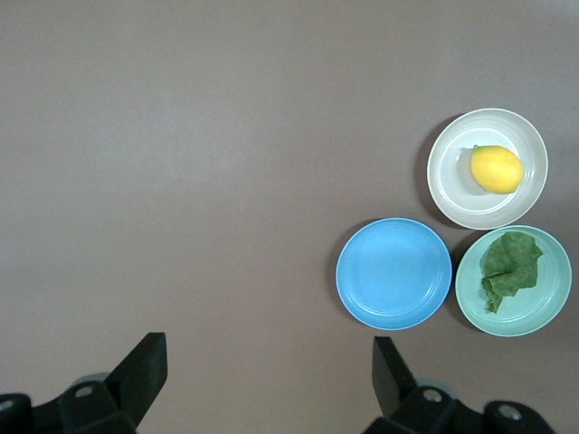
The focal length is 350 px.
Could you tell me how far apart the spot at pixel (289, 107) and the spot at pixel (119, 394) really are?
~533 millimeters
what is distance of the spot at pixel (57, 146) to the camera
594 millimeters or so.
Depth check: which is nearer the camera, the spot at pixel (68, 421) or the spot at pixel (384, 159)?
The spot at pixel (68, 421) is closest.
